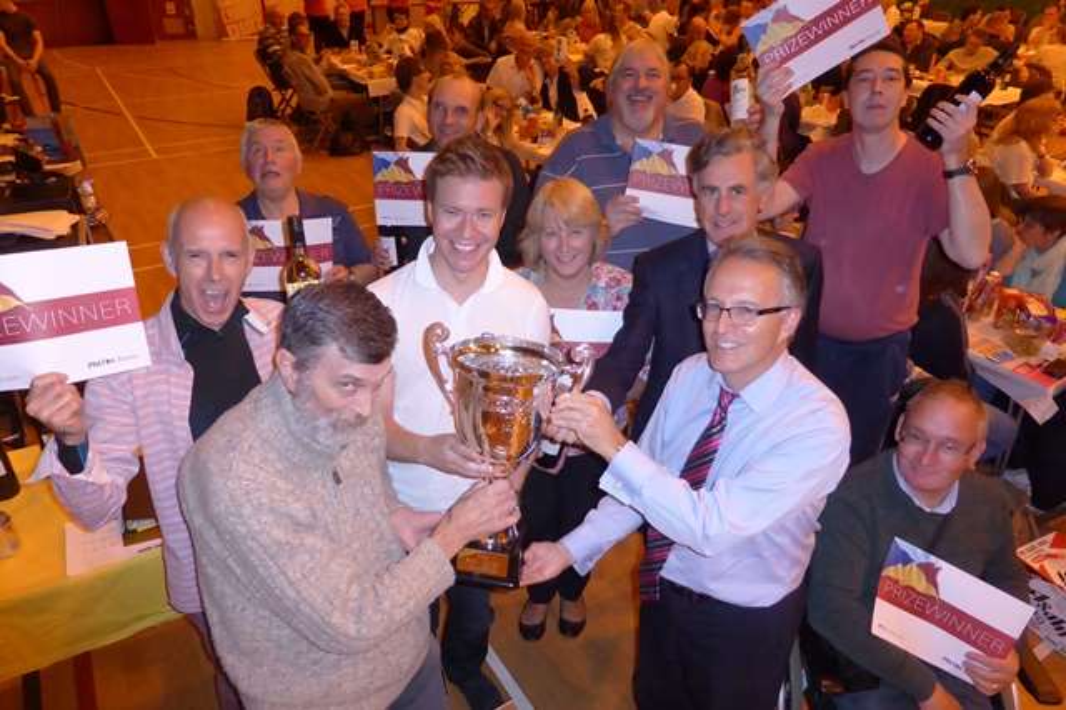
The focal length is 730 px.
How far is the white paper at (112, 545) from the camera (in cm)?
237.7
